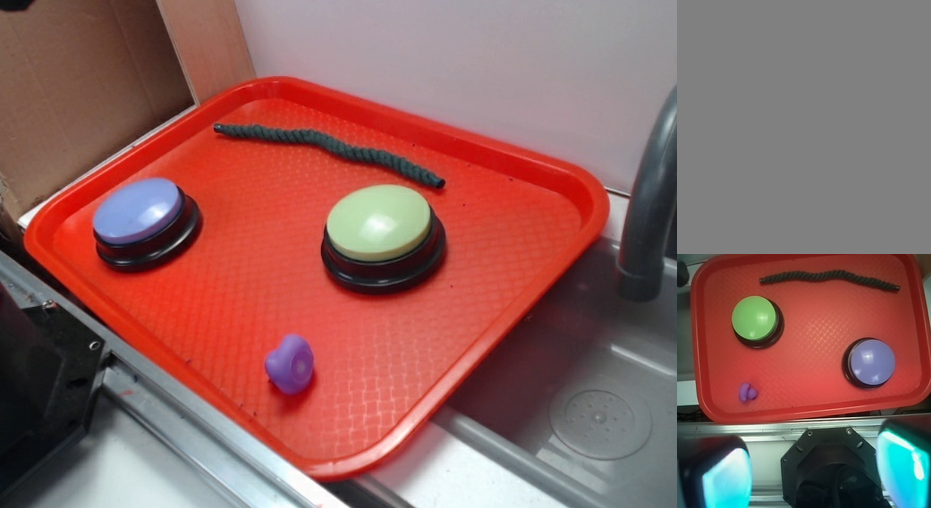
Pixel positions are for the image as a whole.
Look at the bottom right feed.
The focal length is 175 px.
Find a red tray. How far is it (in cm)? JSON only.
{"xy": [809, 407], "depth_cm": 28.8}
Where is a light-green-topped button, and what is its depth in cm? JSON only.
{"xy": [756, 319], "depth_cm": 26.4}
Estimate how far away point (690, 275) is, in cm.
29.6
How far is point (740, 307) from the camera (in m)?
0.264
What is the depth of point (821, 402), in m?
0.292
